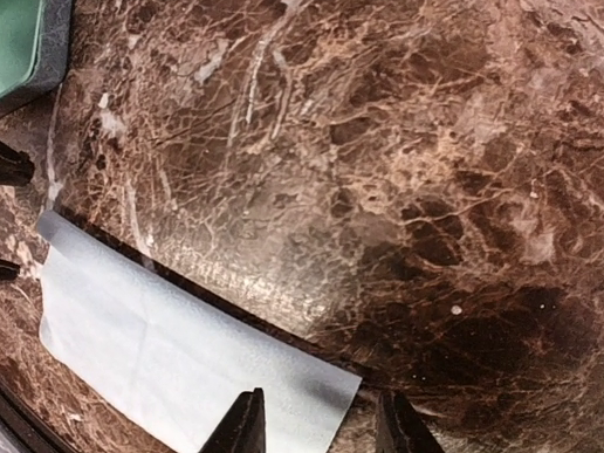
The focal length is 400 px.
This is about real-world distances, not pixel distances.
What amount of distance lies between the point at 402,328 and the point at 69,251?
5.03 inches

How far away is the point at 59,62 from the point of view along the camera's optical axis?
13.1 centimetres

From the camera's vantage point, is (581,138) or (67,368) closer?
(581,138)

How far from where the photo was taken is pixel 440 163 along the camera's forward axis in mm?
97

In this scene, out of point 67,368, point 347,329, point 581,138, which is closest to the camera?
point 581,138

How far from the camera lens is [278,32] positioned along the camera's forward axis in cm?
10.7

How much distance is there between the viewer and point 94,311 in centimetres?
14.2

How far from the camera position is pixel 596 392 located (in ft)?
0.286

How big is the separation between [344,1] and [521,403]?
12.4cm

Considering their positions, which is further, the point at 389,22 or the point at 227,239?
the point at 227,239

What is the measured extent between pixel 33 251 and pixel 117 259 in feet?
0.200

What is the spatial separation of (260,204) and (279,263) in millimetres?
18

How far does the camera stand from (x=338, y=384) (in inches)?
4.35

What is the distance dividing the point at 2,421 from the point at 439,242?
0.964 ft

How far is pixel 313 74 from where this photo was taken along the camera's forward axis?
0.105 metres

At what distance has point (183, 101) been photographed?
4.72 inches

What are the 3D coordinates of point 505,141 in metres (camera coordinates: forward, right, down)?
(0.090, 0.051, -0.021)

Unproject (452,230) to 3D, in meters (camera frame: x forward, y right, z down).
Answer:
(0.098, 0.038, 0.001)

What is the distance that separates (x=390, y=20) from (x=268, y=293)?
84 mm

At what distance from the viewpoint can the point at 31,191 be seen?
15.3cm

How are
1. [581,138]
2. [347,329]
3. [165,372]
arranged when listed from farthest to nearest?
[165,372] → [347,329] → [581,138]

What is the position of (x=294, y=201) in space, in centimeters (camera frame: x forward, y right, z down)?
(11.1, -0.2, -0.7)
